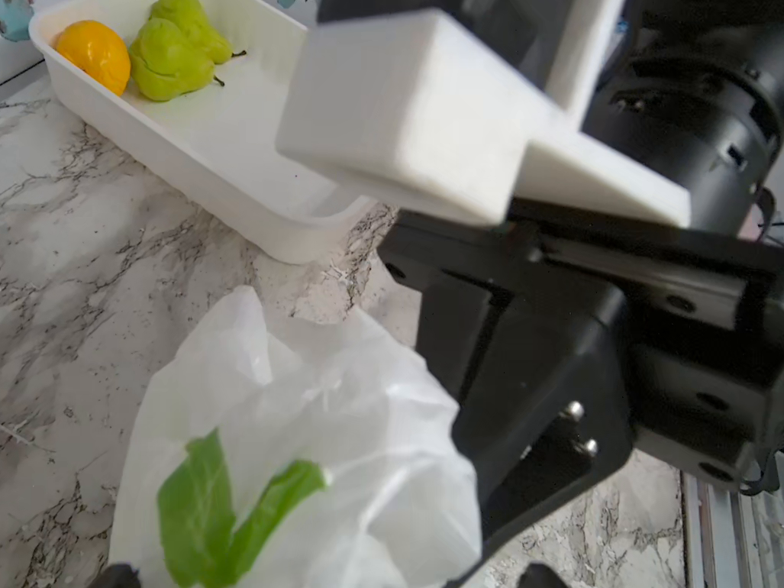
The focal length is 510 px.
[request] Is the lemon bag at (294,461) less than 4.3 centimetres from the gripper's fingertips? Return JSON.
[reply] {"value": true}
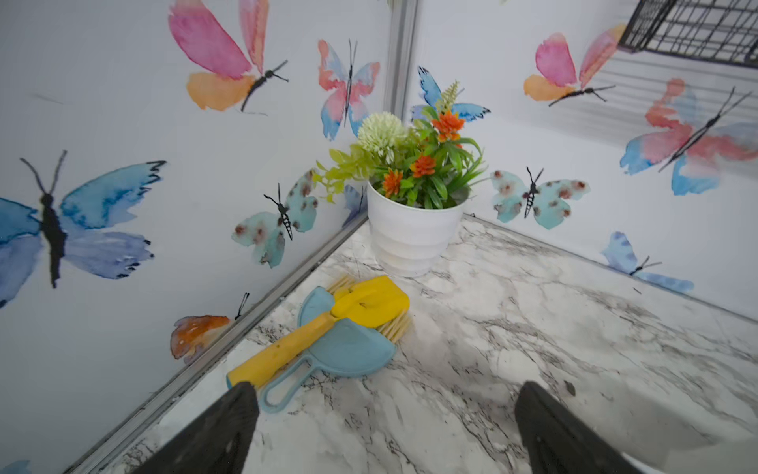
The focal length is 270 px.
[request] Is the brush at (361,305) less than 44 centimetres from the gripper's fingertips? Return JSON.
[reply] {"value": true}
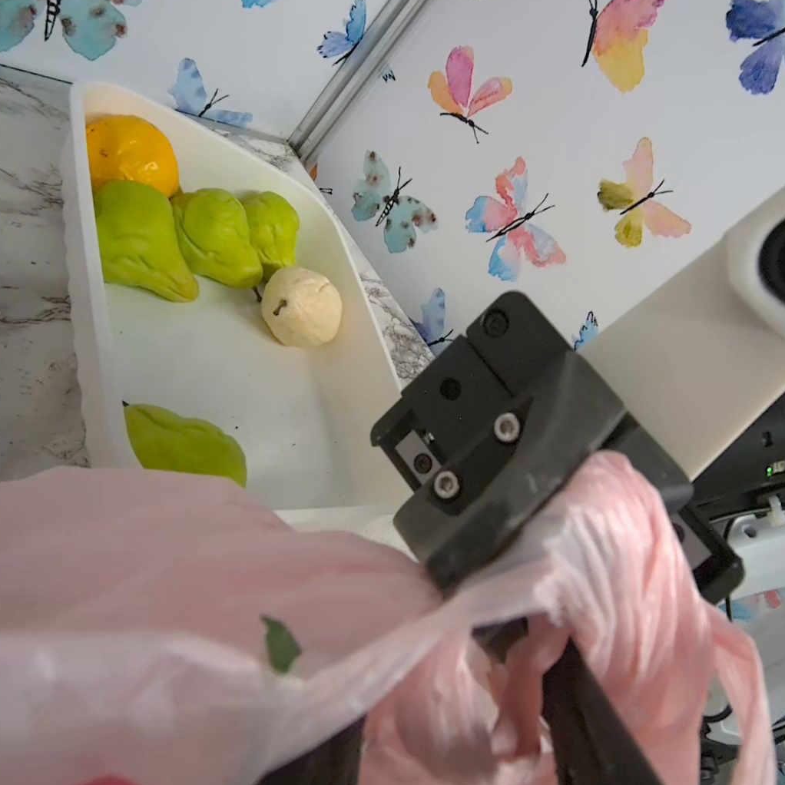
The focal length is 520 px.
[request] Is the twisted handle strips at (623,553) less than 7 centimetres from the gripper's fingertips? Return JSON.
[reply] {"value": true}
